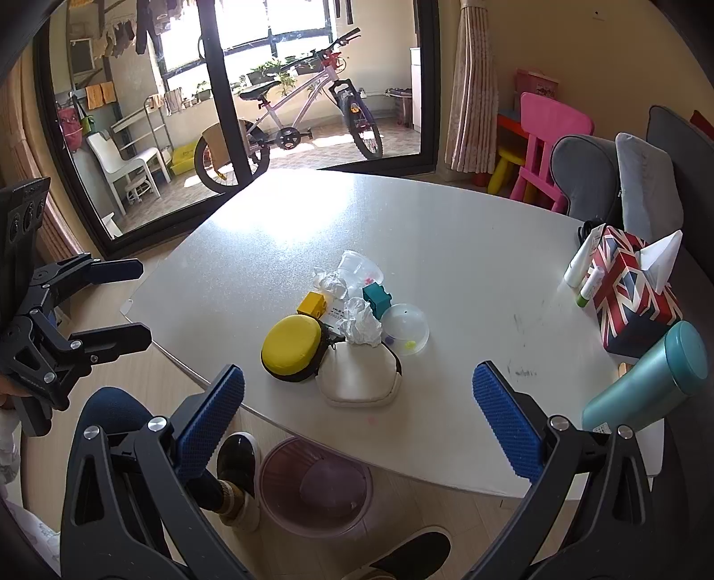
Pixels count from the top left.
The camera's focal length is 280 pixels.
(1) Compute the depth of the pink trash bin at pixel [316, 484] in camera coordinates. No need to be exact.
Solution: 53cm
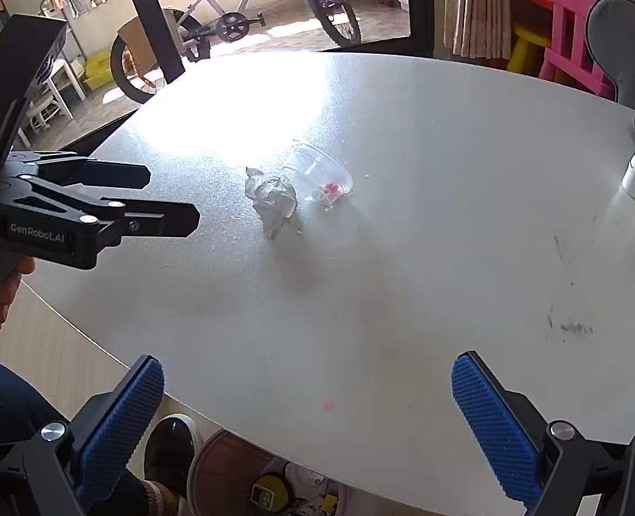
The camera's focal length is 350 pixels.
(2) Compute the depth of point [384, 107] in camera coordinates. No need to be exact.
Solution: 38cm
